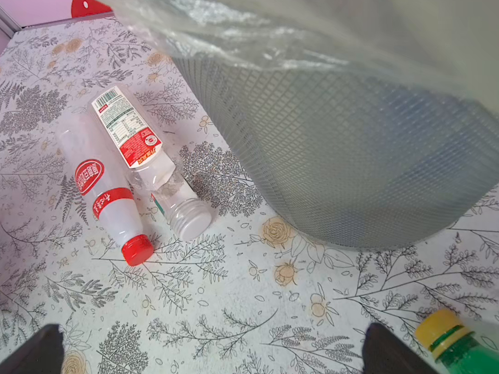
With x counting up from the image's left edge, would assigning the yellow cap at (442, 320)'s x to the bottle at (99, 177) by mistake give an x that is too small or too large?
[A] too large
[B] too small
[A] too large
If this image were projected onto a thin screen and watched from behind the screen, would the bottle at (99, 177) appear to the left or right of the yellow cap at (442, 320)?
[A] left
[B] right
[B] right
